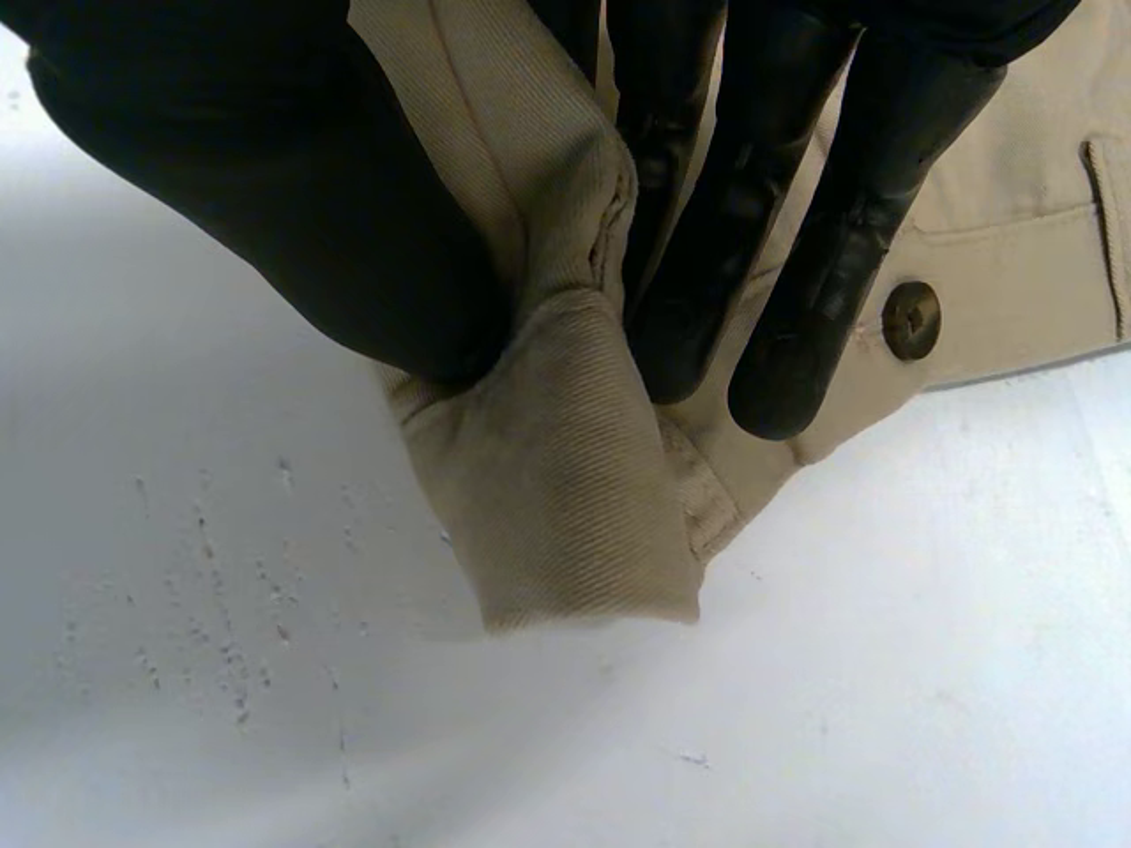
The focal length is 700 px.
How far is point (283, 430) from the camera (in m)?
0.12
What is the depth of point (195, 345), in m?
0.11
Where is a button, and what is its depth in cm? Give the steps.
Position in the image: (910, 318)
Edge pixels: (911, 281), (911, 361)
Size in pixels = 361 − 281 = 80 px
True size ≈ 2.2 cm
Distance = focal length × true size / size in pixels = 700 × 2.2 / 80 = 19.3 cm
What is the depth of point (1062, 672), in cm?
18.7
